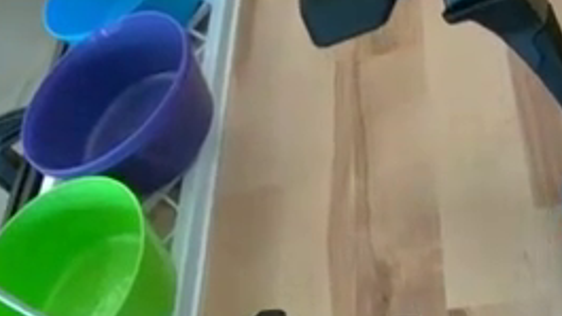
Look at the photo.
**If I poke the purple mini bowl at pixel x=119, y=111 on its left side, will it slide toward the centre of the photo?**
Yes

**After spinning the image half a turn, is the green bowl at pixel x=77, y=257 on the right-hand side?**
Yes

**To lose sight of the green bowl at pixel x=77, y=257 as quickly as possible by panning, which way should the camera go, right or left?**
Right

